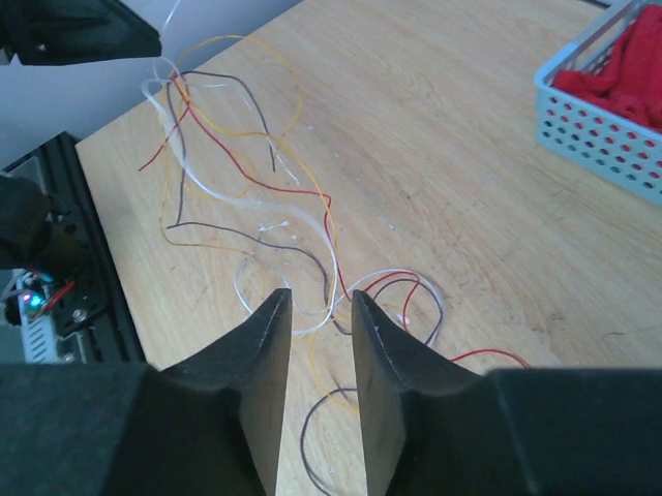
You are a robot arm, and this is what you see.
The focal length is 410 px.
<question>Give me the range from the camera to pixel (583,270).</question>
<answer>It's about 14.3 in away.</answer>
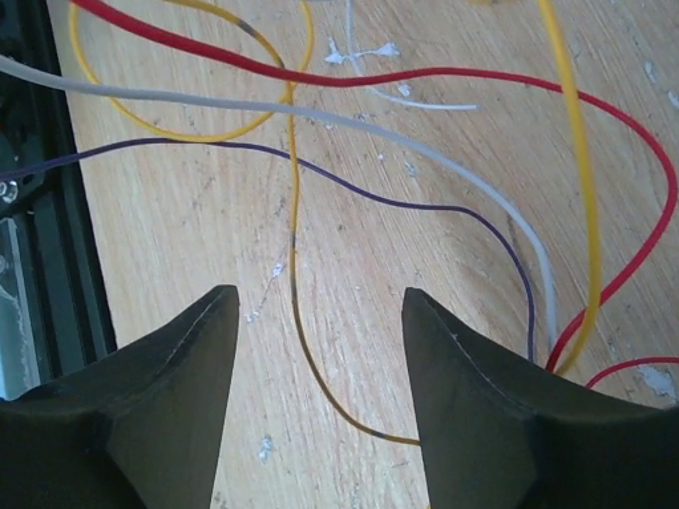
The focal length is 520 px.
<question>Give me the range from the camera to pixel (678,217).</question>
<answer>It's about 7.7 in away.</answer>
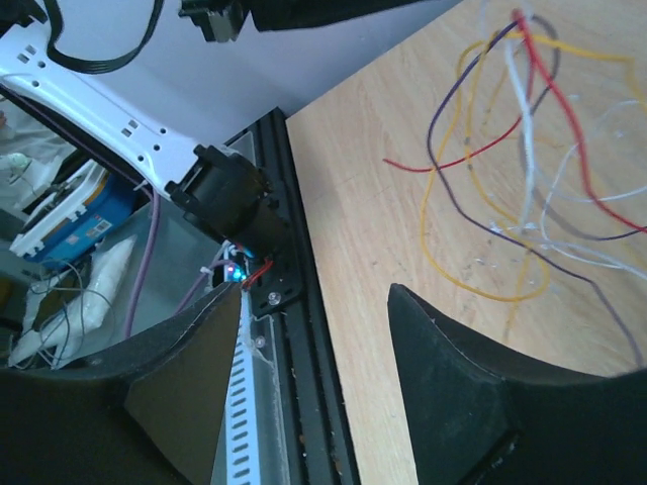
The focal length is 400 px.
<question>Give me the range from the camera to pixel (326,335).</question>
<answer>It's about 15.7 in away.</answer>
